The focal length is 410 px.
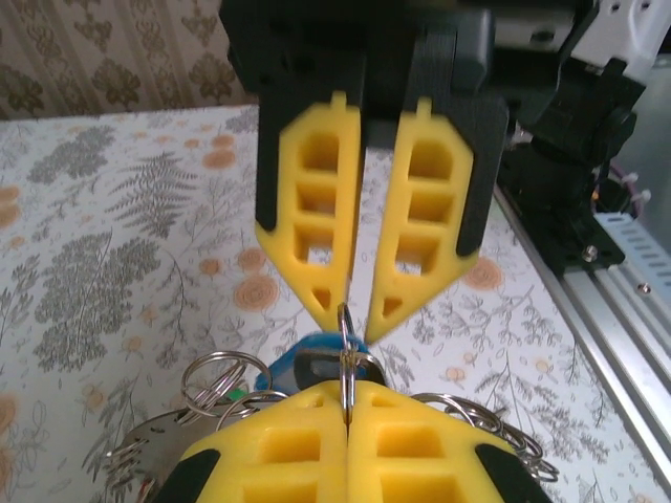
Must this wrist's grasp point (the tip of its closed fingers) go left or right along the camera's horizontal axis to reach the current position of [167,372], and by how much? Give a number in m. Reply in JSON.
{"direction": "left", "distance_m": 0.132}

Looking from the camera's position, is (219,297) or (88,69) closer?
(219,297)

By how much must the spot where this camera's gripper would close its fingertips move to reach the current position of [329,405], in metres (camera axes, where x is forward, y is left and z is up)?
(-0.016, 0.004, 0.005)

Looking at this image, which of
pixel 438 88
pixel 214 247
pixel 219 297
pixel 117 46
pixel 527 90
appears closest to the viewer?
pixel 438 88

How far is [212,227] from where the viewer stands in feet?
1.365

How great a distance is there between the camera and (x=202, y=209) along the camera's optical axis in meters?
0.437

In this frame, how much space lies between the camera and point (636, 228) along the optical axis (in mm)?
410

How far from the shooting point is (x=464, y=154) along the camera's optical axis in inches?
3.98

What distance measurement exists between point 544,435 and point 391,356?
115 mm

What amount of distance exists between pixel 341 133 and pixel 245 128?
0.483 meters

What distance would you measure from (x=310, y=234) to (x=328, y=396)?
46mm

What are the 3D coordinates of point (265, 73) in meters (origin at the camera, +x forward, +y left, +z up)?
(0.121, 0.022, 0.053)

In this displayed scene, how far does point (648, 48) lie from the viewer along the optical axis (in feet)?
0.987

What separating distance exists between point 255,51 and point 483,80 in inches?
2.44

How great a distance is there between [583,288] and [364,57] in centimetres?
33.9

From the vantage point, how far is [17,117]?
62.7 cm

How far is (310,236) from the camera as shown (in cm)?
11.3

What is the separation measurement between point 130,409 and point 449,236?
28.1 cm

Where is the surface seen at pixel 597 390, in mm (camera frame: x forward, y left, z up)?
(294, -188, -101)

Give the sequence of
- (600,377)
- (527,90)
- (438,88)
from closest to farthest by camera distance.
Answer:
(438,88) < (527,90) < (600,377)

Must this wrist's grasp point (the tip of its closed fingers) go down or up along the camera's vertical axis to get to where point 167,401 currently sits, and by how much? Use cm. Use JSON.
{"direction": "down", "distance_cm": 7.3}

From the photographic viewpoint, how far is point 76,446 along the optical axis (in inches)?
10.67

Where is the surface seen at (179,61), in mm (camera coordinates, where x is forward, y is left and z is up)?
(589, 232, 278)

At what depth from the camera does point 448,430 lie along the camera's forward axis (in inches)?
2.69

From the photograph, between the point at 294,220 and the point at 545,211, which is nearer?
the point at 294,220

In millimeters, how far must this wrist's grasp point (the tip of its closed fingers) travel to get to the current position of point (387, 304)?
29

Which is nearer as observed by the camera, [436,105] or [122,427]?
[436,105]
